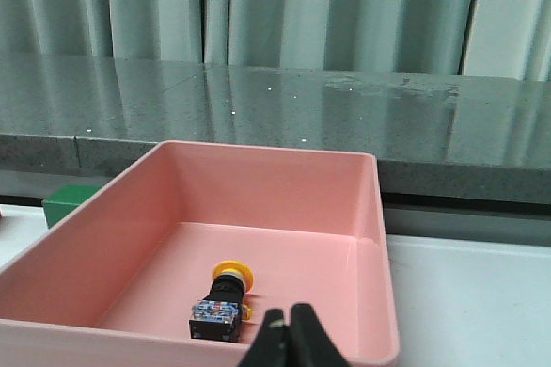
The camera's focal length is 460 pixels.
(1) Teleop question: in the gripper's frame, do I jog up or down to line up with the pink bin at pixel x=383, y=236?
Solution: Down.
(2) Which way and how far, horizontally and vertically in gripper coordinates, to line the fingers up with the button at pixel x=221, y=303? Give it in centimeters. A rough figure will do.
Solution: Left: 5 cm / down: 12 cm.
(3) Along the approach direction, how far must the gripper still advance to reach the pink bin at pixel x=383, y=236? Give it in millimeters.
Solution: 202 mm.
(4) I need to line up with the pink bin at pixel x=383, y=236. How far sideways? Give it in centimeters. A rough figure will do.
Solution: Right: 7 cm.
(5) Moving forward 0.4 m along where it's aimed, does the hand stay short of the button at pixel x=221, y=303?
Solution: Nope.
